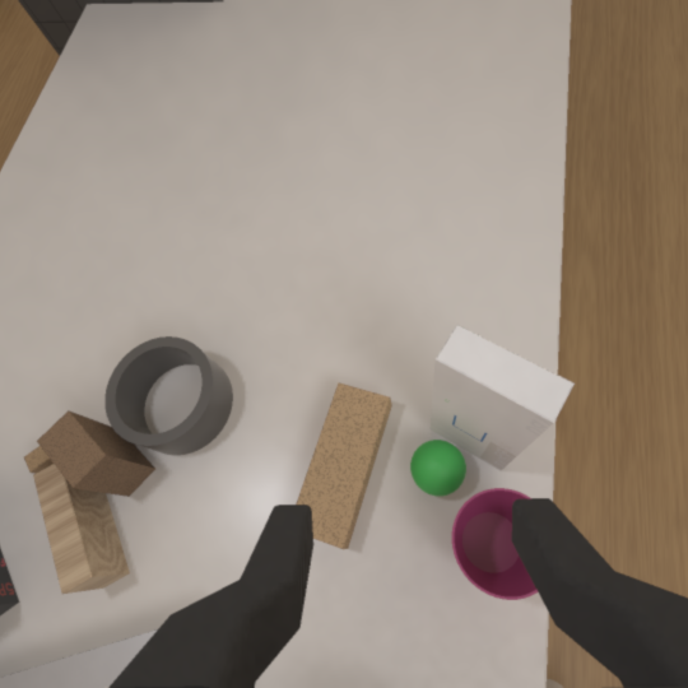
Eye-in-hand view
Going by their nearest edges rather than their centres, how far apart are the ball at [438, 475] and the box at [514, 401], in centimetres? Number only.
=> 0.5
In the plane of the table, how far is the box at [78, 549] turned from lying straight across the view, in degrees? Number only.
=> 62
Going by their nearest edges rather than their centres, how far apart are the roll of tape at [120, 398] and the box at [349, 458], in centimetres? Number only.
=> 9.2
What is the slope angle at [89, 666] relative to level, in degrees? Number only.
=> 0
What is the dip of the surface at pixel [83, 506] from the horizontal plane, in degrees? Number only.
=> 90
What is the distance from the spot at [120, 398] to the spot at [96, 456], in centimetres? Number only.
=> 6.8
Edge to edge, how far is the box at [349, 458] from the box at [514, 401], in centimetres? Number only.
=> 3.6
